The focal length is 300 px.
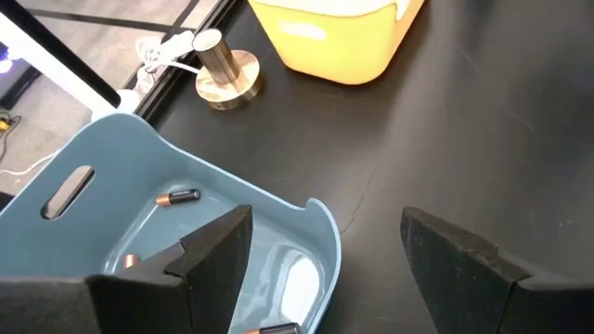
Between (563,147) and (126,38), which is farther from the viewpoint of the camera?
(126,38)

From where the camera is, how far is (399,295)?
285mm

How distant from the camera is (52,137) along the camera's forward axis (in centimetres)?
205.0

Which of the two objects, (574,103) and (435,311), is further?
(574,103)

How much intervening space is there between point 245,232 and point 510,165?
33.4 centimetres

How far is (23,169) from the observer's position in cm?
196.7

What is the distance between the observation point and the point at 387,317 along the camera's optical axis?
280 mm

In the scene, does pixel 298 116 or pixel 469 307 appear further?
pixel 298 116

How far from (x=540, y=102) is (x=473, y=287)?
0.387 meters

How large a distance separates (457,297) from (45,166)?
350 millimetres

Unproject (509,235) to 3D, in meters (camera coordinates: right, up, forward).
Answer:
(0.203, -0.063, 0.289)

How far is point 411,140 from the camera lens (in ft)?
1.185

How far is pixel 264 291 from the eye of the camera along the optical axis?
30.8cm

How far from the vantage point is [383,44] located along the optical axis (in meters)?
0.365

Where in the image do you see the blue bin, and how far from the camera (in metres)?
(139, 213), 0.377 metres

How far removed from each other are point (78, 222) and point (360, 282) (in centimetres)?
30.7

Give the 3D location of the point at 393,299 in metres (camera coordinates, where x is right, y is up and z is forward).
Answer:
(0.089, -0.123, 0.285)

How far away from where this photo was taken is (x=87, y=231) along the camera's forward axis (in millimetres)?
334
